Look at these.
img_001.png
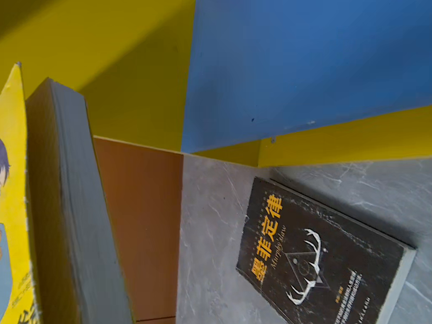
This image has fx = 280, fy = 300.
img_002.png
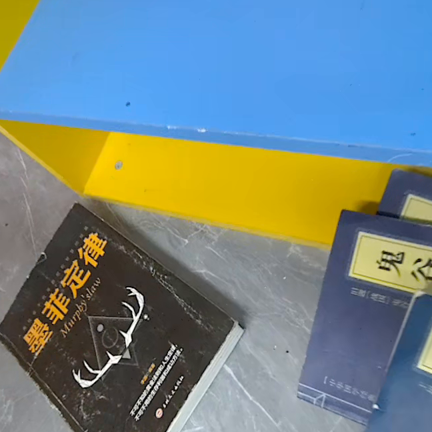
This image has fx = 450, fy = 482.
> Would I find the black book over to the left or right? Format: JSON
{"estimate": "left"}
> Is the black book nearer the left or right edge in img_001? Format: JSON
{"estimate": "right"}
